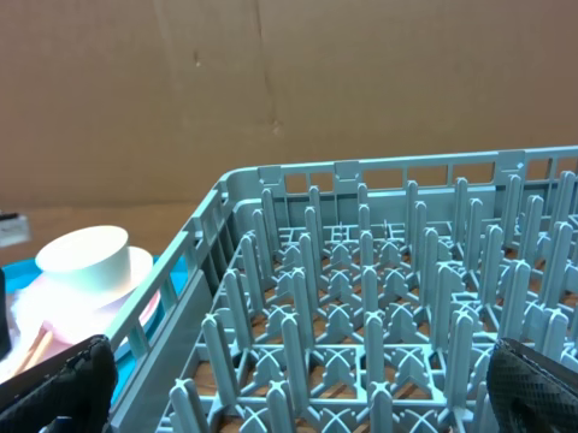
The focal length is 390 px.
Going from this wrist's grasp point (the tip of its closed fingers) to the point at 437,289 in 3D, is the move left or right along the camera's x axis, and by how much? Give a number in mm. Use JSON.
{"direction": "right", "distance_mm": 107}

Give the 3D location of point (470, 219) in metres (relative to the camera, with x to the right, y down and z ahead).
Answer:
(0.183, 0.003, 0.388)

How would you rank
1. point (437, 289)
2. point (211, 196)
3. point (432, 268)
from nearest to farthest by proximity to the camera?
point (437, 289), point (432, 268), point (211, 196)

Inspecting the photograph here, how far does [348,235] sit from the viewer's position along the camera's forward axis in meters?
0.483

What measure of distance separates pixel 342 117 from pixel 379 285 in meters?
0.272

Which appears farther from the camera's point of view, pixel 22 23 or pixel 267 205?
pixel 22 23

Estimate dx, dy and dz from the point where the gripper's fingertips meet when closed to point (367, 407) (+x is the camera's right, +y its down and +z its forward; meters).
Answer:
(0.052, 0.096, 0.170)

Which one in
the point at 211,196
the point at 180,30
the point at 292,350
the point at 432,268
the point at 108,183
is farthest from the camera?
the point at 108,183

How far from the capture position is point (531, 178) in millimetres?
462

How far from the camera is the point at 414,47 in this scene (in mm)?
516

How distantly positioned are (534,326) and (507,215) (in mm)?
168

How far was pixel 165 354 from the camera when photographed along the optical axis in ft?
0.949

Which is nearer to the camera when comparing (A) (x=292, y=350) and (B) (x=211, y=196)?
(A) (x=292, y=350)

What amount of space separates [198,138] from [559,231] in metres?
0.506

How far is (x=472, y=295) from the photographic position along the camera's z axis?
0.375 metres

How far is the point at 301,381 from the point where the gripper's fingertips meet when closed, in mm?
187

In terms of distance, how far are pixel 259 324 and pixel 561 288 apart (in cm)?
27.4

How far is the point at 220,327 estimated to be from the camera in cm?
26.7

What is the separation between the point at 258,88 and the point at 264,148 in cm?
9.2

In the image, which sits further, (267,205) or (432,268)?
(267,205)

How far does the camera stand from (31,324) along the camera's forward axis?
364 millimetres

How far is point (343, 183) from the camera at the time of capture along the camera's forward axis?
0.477 metres

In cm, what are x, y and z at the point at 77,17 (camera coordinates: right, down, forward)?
(-31.2, -29.5, 58.0)

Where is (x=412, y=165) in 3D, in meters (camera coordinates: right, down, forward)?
(0.145, -0.060, 0.455)

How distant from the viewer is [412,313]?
353mm

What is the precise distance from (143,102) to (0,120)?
0.922 ft

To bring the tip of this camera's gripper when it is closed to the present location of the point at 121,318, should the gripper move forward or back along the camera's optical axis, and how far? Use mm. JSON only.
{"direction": "forward", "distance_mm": 154}
